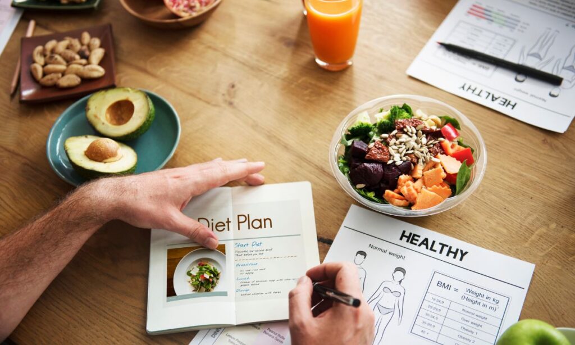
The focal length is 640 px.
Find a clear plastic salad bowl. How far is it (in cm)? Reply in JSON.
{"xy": [428, 109], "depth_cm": 72.7}
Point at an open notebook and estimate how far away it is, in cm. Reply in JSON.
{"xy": [237, 259], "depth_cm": 67.6}
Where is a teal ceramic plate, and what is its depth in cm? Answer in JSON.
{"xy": [144, 145], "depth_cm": 76.1}
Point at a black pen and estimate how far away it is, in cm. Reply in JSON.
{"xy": [504, 64], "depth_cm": 76.7}
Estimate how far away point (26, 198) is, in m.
0.74
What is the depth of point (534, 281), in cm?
63.6
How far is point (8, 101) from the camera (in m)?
0.83
